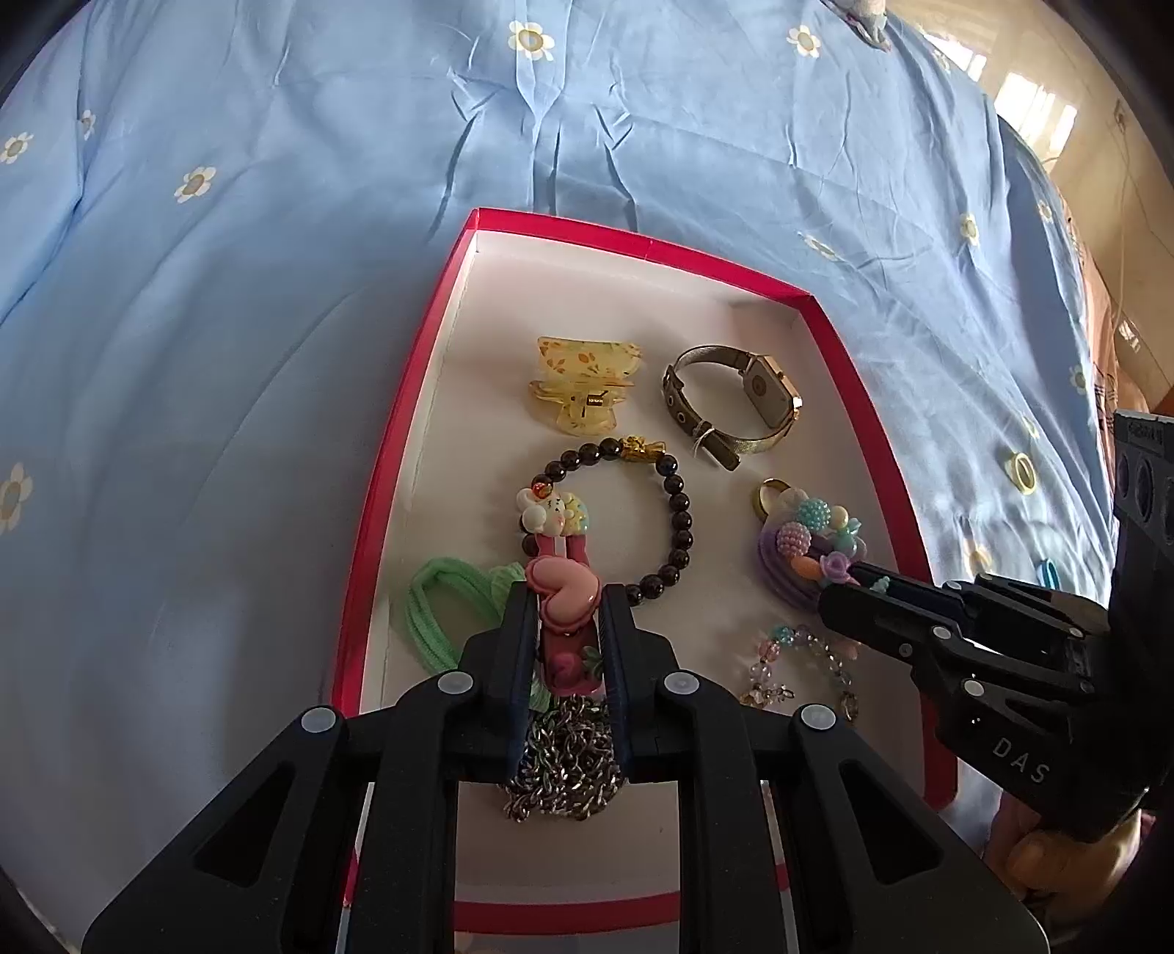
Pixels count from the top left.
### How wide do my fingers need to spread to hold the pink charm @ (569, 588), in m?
0.015 m

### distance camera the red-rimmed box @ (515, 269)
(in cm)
22.0 cm

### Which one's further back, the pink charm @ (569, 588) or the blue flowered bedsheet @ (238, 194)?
the blue flowered bedsheet

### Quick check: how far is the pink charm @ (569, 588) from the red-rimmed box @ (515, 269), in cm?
17.7 cm

